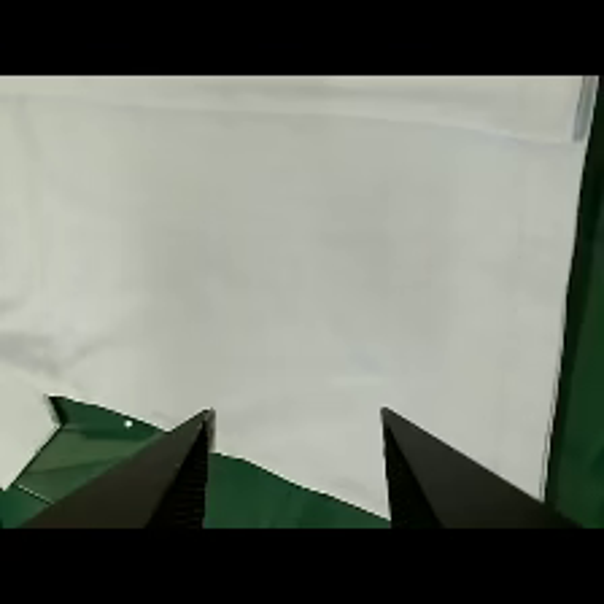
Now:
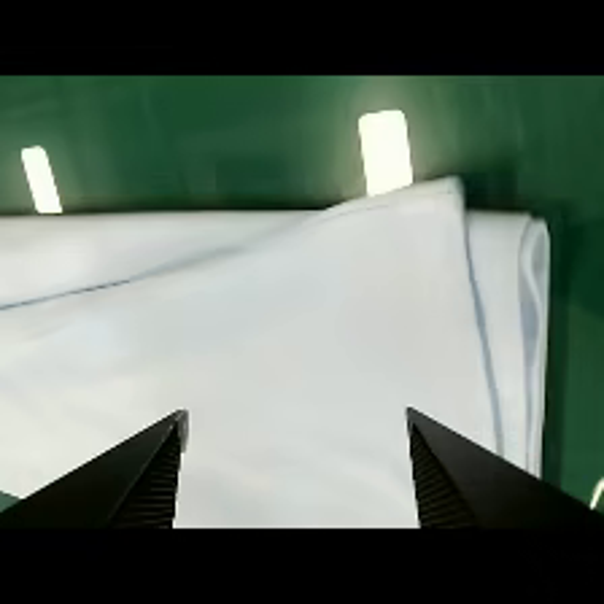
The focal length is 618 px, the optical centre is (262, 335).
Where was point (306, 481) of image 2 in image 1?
[426, 246]
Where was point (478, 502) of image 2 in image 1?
on the gripper
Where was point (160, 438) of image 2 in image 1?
on the gripper
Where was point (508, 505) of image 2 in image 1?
on the gripper
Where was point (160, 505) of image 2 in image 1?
on the gripper
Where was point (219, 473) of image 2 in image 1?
[321, 247]
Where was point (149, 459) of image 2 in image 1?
on the gripper
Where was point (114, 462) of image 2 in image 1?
on the gripper
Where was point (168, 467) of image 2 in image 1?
on the gripper
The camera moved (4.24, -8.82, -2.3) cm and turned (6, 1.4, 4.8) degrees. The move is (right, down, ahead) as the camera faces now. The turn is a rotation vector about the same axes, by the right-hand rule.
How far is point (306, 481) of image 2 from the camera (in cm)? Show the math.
Match in image 1: (426, 246)
Lens distortion: small
Without the rotation = (426, 246) rotated by (-6, -1.4, -4.8) degrees = (403, 299)
Parallax in y = 299 - 481 = -182 px
Pixels from centre = 299 - 335 = -36 px
Depth = (focal length * move down - pixels from centre * move ahead) / parallax = (618 * (-8.82) - (-36) * (-2.3)) / (-182) = (-5450.76 - 82.8) / (-182) = -5533.56 / (-182) = 30.4 cm
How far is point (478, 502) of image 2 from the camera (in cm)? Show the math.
Match in image 1: it moves with the camera, so can't triangulate
Depth ~ 11.7 cm
